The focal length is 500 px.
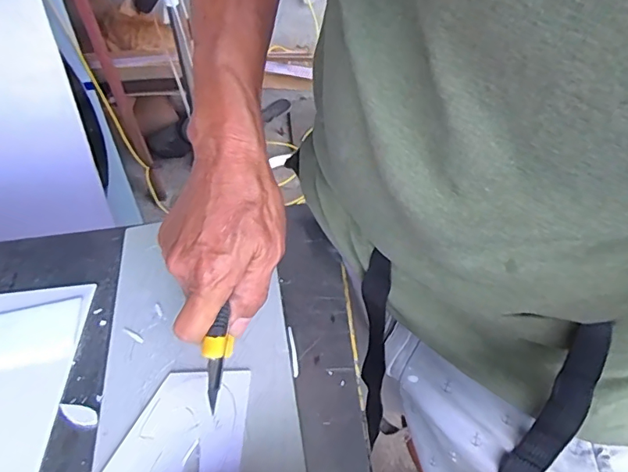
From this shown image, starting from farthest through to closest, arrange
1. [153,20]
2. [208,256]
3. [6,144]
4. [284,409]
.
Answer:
1. [153,20]
2. [6,144]
3. [284,409]
4. [208,256]

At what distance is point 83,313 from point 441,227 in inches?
12.49

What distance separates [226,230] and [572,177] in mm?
194

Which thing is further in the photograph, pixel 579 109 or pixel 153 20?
pixel 153 20

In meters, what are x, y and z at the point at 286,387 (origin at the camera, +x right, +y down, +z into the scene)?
(-0.020, 0.108, 0.356)

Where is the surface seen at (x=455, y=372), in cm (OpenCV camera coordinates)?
(11.2, 10.7, 39.2)

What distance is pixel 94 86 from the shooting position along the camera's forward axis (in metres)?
1.299

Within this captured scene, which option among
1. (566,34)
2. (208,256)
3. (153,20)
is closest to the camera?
(566,34)

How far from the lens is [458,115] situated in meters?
0.211

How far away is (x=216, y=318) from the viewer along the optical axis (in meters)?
0.323

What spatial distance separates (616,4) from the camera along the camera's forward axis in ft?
0.454

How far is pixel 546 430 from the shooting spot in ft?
1.075

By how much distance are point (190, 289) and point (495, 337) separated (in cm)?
20.7

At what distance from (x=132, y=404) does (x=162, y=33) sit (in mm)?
1284

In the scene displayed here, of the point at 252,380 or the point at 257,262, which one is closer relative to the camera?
the point at 257,262

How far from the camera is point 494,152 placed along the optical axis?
0.216 m

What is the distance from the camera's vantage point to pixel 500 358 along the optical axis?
0.344 m

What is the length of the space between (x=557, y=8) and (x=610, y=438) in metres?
0.302

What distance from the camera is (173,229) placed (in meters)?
0.332

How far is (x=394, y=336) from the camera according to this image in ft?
1.358

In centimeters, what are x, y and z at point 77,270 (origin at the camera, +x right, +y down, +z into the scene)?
(-21.3, 3.1, 45.0)

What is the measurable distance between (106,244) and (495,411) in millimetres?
369

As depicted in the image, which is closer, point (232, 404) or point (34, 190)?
point (232, 404)
